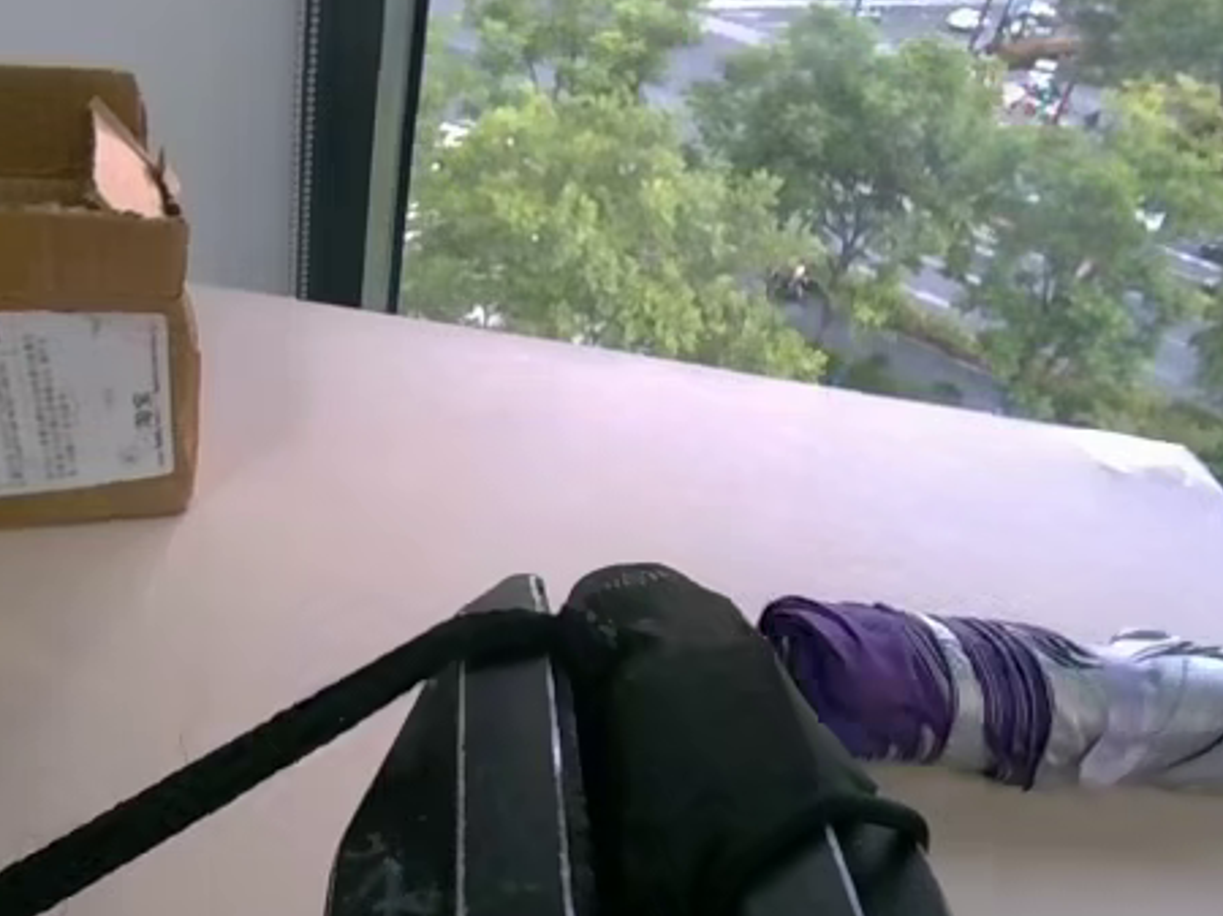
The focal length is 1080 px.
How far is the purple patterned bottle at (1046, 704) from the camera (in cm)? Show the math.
Actual size: about 4.7 cm
Endpoints: (1039, 785), (1054, 631)
Size in pixels = sqrt((1054 - 1039)^2 + (785 - 631)^2) = 155 px
Depth = focal length * actual size / size in pixels = 1080 * 4.7 / 155 = 32.7 cm
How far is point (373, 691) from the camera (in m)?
0.085
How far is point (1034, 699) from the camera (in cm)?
30.3
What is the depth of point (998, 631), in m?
0.313
